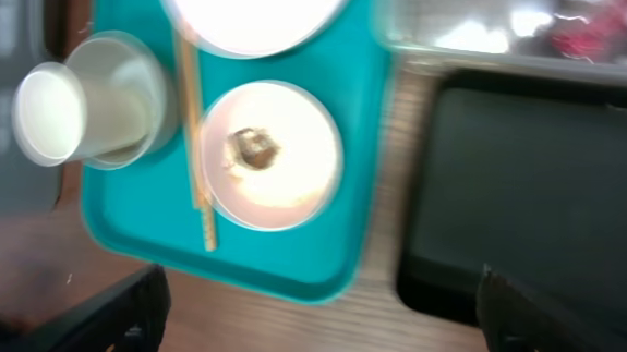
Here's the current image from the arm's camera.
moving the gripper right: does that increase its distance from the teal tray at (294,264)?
Yes.
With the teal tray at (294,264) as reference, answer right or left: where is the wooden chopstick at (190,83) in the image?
Left.
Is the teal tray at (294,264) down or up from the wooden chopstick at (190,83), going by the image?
Down.
